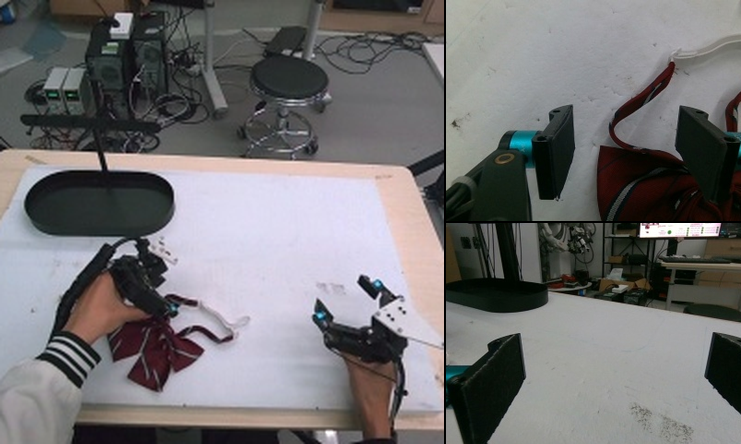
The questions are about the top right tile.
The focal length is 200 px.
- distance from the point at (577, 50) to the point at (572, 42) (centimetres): 0.7
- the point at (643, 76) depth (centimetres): 13.3
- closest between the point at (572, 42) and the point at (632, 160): point at (632, 160)
